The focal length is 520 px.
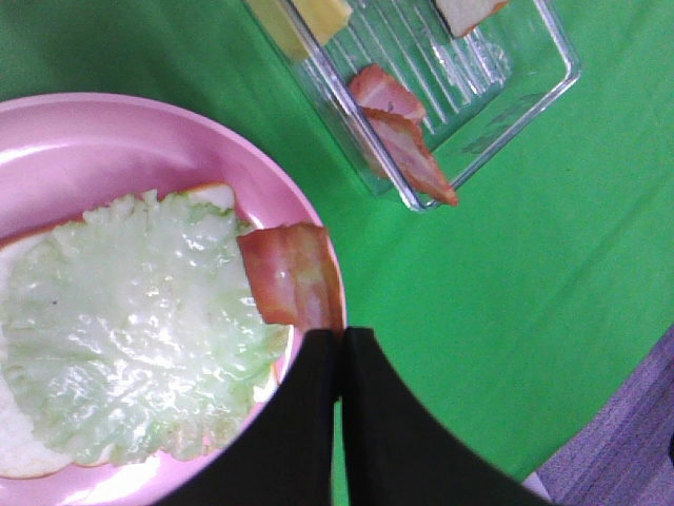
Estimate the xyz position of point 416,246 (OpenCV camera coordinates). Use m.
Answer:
(0.049, 0.010, 0.309)

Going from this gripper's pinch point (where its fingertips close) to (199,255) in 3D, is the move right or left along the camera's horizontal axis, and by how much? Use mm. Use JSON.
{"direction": "left", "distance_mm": 59}

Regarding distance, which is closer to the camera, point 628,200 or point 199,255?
point 199,255

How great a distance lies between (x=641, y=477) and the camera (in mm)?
1737

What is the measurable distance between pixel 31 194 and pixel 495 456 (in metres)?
0.308

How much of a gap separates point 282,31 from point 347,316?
15.3cm

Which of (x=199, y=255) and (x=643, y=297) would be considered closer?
(x=199, y=255)

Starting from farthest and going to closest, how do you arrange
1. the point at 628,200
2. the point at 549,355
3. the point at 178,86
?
the point at 628,200
the point at 549,355
the point at 178,86

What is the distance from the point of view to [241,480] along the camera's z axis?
6.4 cm

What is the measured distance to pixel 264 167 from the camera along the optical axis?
0.769ft

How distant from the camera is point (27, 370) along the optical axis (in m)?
0.203

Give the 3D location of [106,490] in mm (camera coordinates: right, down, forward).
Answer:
(-102, 117, 235)

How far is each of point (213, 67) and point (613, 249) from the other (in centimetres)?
30.5

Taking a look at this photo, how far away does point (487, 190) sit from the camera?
0.329m

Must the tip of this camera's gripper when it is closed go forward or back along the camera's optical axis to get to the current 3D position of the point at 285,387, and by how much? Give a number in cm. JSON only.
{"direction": "back", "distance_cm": 3.1}

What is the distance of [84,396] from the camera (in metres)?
0.212

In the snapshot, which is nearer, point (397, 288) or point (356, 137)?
point (356, 137)

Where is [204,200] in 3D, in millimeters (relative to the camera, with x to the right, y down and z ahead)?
(-58, -13, 231)

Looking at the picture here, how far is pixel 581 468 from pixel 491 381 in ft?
5.196

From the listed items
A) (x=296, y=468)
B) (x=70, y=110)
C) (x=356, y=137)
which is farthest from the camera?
(x=356, y=137)

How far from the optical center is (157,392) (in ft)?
0.734

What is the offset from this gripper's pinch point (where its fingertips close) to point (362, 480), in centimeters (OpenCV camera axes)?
(0.4, 0.4, -4.6)

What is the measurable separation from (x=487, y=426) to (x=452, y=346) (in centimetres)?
6.2

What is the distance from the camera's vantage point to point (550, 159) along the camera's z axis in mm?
351

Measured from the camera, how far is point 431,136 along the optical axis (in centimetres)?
31.1

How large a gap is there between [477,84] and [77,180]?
232mm

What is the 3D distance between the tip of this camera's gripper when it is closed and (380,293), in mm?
181
